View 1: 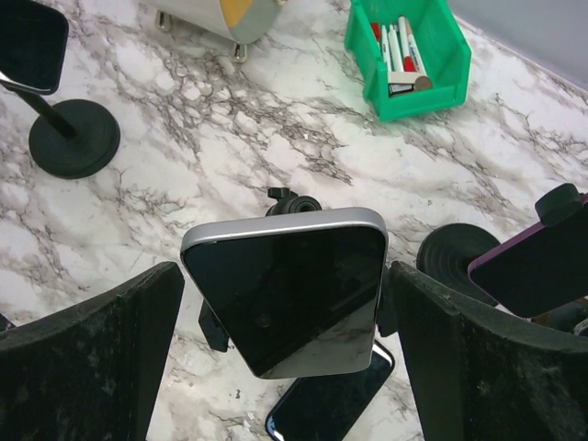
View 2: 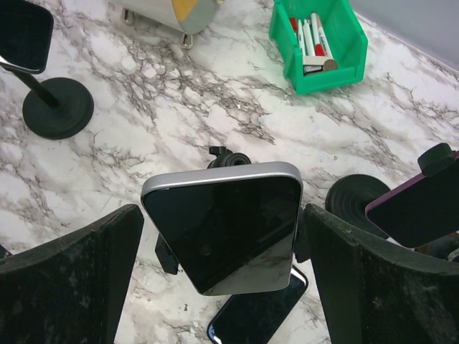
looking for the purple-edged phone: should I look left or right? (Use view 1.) Right.
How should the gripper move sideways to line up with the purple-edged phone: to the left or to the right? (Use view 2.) Right.
